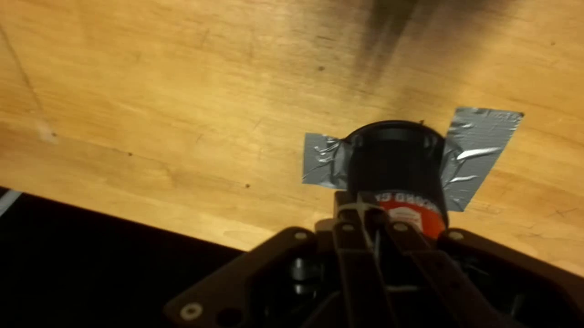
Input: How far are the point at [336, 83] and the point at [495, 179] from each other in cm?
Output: ~17.0 cm.
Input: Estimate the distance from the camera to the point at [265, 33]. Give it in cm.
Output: ~23.9 cm.
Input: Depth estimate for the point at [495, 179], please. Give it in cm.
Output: ~29.8 cm.
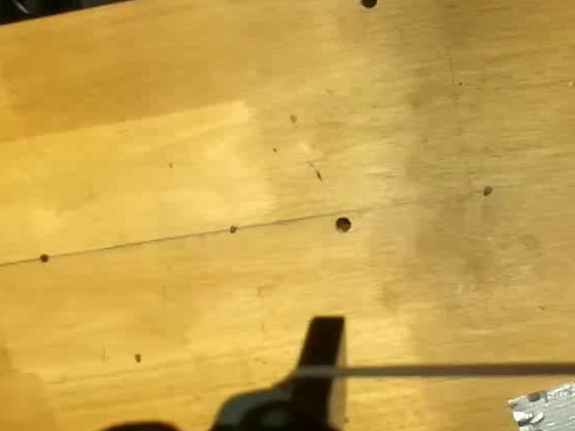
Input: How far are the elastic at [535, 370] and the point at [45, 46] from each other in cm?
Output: ~35.3 cm.
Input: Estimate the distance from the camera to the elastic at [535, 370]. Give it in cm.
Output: ~44.5 cm.
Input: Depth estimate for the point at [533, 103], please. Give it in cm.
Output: ~41.0 cm.
